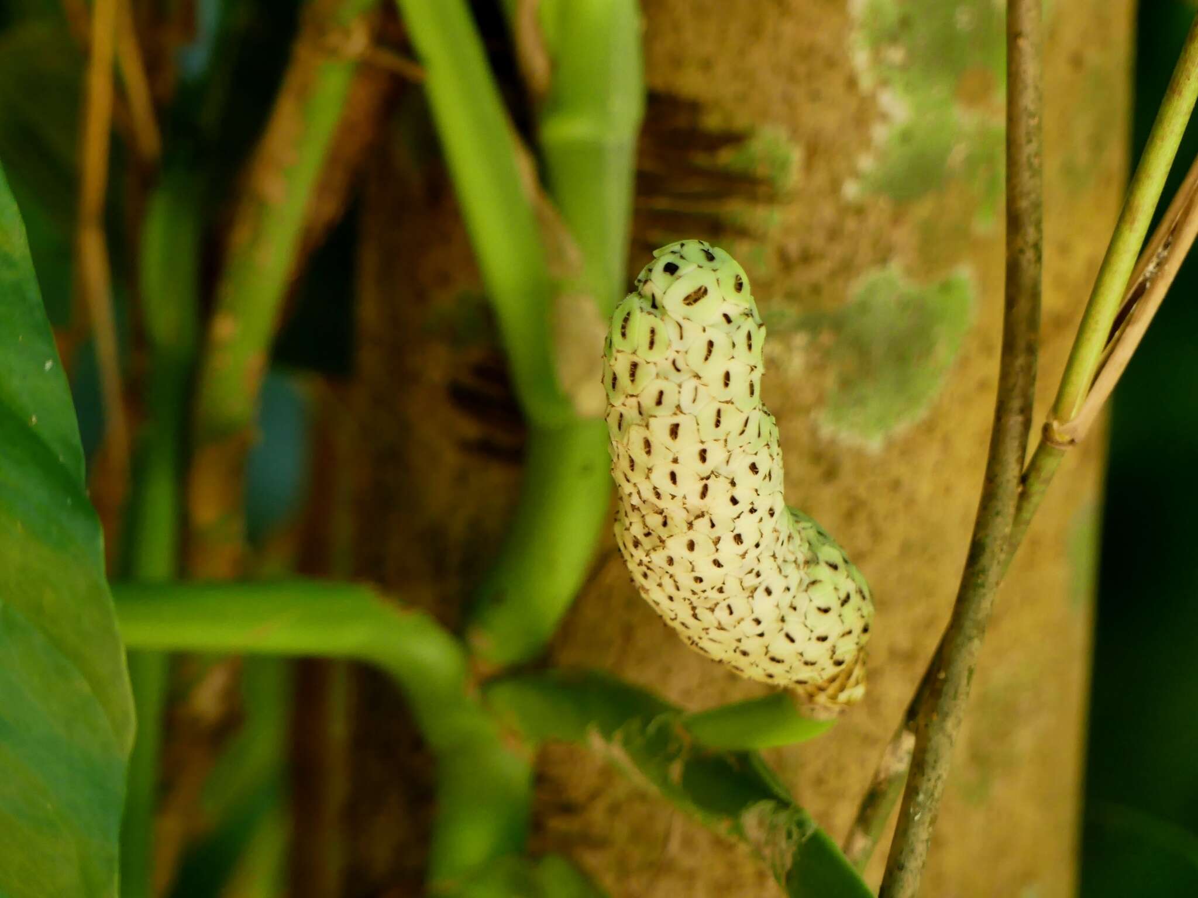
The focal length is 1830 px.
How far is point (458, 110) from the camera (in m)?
0.46
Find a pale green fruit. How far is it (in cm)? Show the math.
Pixel: (722, 485)
Edges: (647, 266), (816, 708)
Span in the image = sqrt((816 - 647)^2 + (708 - 266)^2) = 473 px
Actual span: about 9.5 cm
Distance = focal length * actual span / span in the image = 1830 * 9.5 / 473 = 36.8 cm
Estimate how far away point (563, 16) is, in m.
0.45
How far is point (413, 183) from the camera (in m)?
0.53
